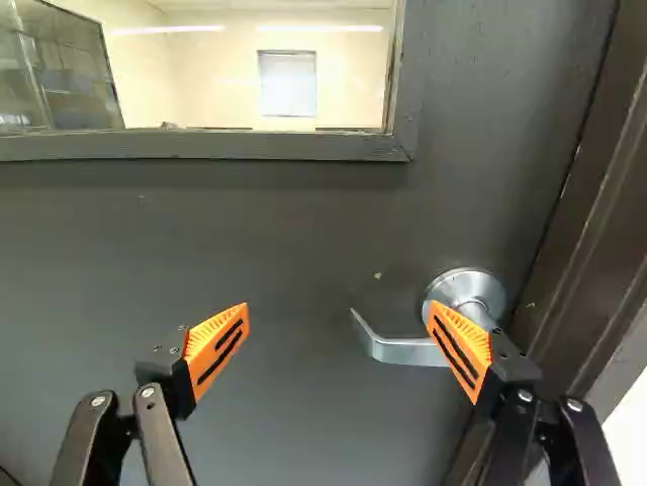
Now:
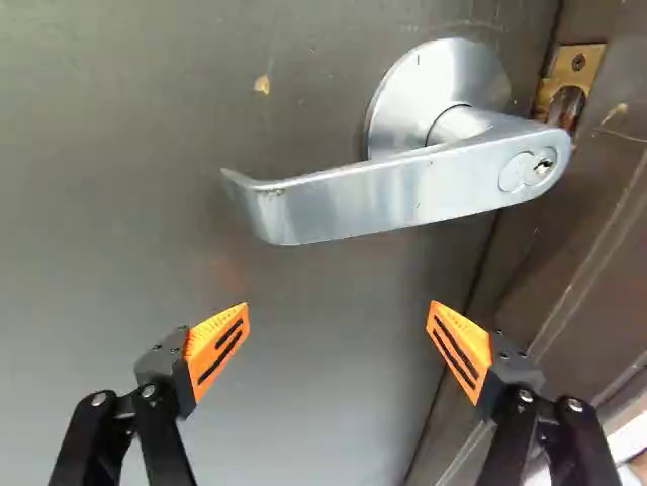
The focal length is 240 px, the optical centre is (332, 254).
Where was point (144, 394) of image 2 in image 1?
on the gripper
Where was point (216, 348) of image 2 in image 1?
on the gripper
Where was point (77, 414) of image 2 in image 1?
on the gripper
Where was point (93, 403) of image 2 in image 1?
on the gripper
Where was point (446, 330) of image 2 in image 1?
on the gripper
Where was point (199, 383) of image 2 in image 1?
on the gripper
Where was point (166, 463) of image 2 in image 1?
on the gripper
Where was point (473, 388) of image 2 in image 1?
on the gripper
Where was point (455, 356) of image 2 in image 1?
on the gripper
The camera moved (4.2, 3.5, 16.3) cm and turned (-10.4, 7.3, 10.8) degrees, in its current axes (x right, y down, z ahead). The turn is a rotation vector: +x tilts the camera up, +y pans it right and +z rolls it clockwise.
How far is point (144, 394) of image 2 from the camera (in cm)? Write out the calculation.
Same point in image 1: it moves with the camera, so can't triangulate
Depth by eye ≈ 9.8 cm
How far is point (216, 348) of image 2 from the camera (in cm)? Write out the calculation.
Same point in image 1: it moves with the camera, so can't triangulate
Depth by eye ≈ 14.3 cm
